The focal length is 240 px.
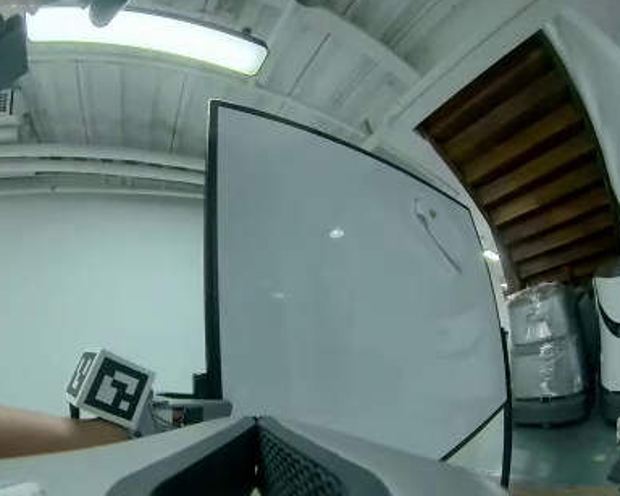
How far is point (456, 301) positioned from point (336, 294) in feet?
1.671

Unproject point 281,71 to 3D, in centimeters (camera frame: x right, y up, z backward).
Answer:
(-14.4, 122.8, -157.6)

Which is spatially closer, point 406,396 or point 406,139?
point 406,396

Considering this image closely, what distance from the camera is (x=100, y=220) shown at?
1629 mm

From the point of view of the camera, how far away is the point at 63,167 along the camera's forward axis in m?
1.311

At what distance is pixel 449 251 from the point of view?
854 millimetres

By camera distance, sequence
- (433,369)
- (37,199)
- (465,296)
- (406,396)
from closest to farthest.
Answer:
(406,396), (433,369), (465,296), (37,199)

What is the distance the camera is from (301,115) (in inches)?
76.72

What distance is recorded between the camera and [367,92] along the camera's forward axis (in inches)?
72.26

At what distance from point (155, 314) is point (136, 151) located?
1.251 m

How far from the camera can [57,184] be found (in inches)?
55.07

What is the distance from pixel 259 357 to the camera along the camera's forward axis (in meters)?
0.341

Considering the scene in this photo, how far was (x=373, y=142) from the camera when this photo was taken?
6.409 feet

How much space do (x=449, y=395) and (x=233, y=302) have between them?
25.23 inches

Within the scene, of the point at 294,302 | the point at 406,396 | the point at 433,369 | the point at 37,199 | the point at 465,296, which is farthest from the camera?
the point at 37,199

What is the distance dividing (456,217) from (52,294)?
255.0 centimetres

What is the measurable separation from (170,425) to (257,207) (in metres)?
0.387

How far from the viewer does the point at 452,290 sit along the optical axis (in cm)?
76.5

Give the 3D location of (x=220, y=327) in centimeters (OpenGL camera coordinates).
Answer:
(-13.1, -11.6, -33.0)

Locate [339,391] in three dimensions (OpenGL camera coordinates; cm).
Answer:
(6.1, -24.7, -38.5)

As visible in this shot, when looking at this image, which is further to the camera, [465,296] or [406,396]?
[465,296]

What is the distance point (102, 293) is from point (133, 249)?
0.445m

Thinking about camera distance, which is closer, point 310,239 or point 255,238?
point 255,238
